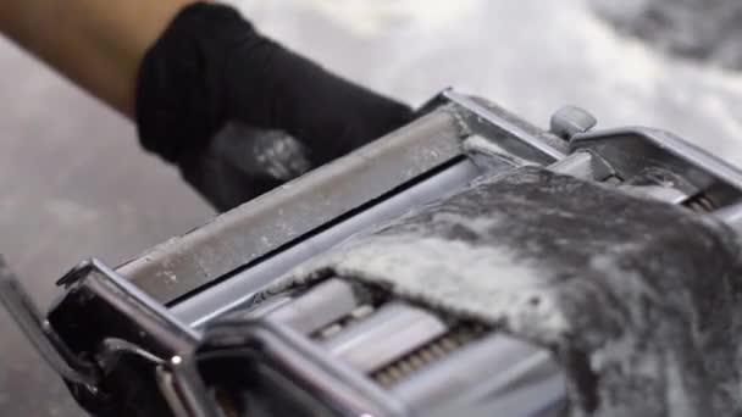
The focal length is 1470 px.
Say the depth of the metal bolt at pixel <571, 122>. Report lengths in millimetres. 612 mm
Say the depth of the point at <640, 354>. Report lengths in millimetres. 487 mm
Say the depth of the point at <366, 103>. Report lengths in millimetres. 744 mm
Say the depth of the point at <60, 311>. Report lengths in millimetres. 565 mm
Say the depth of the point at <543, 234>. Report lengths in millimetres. 508 mm
